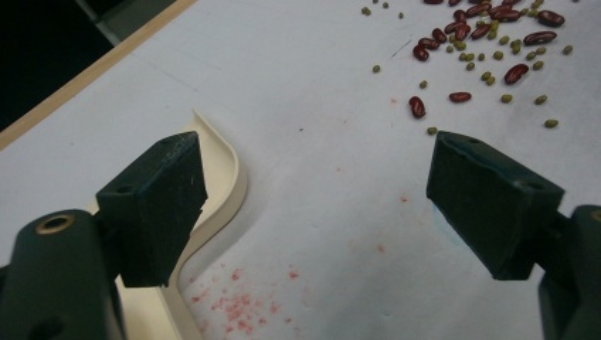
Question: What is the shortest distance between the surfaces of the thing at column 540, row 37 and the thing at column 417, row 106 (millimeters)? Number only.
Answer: 75

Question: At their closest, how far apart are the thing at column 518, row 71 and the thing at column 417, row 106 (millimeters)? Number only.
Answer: 48

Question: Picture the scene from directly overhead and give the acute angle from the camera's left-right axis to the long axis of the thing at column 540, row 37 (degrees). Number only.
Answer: 8

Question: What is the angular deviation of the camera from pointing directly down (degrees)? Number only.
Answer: 38

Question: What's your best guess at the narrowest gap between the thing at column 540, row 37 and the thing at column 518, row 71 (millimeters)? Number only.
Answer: 21

